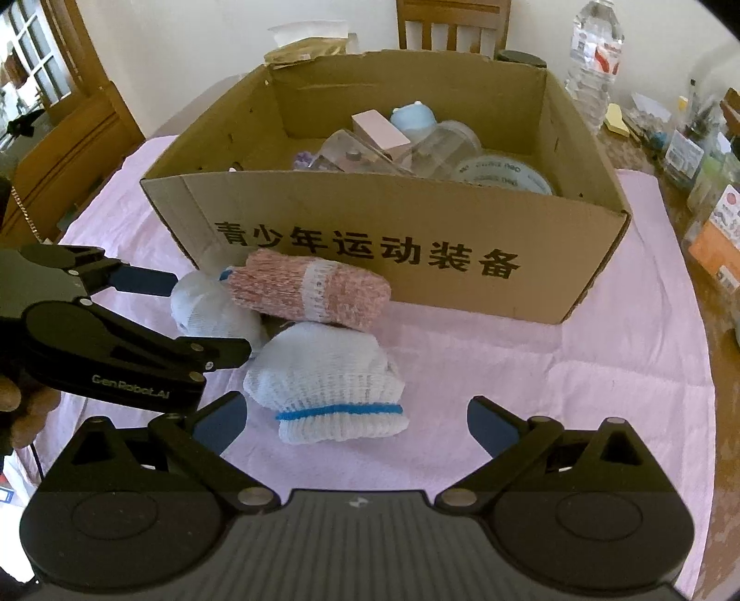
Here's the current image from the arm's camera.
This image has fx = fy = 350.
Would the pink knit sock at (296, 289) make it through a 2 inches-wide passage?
Yes
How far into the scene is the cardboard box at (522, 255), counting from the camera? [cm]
16.5 centimeters
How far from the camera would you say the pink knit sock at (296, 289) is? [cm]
16.7 centimeters
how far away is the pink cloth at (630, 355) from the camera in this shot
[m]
0.188 meters
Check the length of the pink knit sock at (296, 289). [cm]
8.6 centimeters
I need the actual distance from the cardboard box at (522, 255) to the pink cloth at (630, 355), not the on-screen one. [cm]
12.5 centimeters
